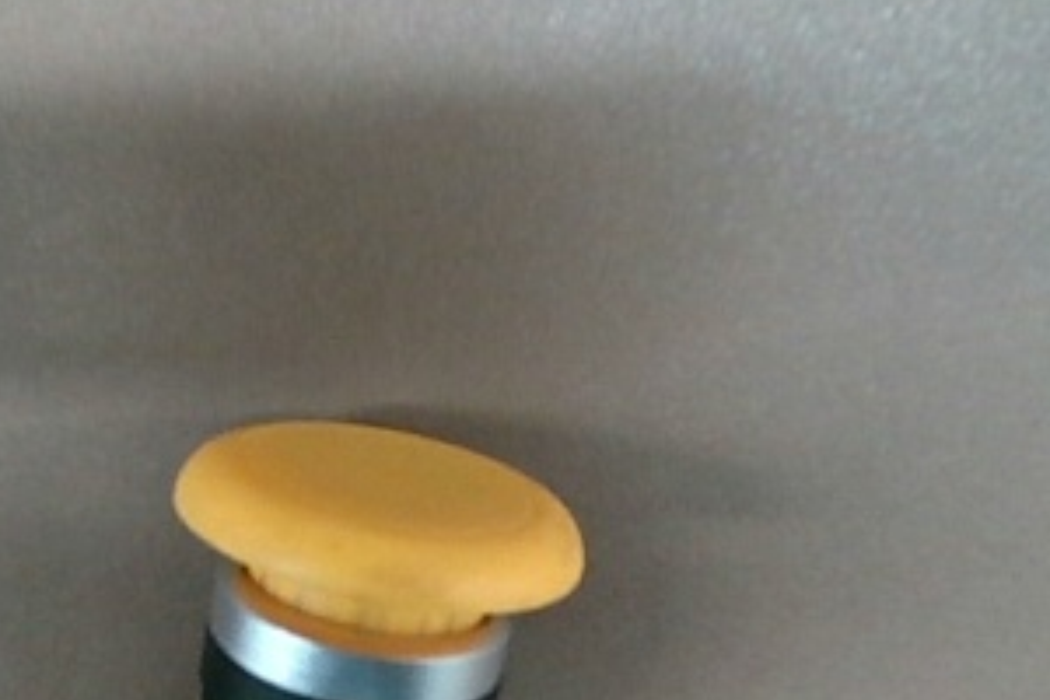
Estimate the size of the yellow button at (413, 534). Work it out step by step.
Real size: about 4.1 cm
Edges: (175, 495), (582, 563)
Apparent size = sqrt((582 - 175)^2 + (563 - 495)^2) = 413 px
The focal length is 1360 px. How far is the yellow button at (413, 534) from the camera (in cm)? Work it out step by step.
Depth = focal length * real size / apparent size = 1360 * 4.1 / 413 = 13.5 cm
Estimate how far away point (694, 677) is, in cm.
15.4
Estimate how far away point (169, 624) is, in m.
0.16
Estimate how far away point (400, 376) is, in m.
0.15
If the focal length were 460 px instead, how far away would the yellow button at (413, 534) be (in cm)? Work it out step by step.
Depth = focal length * real size / apparent size = 460 * 4.1 / 413 = 4.6 cm
